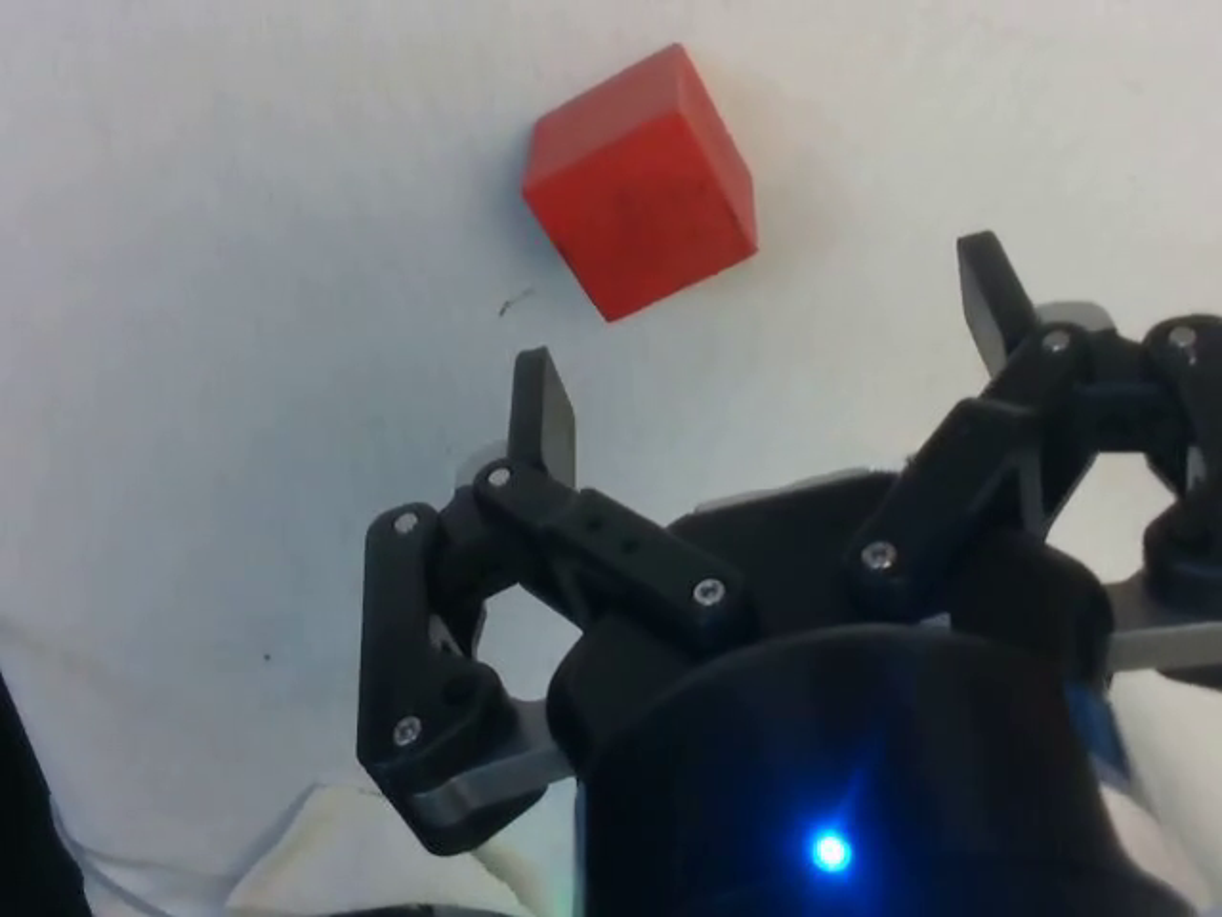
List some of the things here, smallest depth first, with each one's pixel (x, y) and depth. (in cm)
- red cube: [636, 180]; 31.3 cm
- white cloth: [346, 847]; 58.8 cm

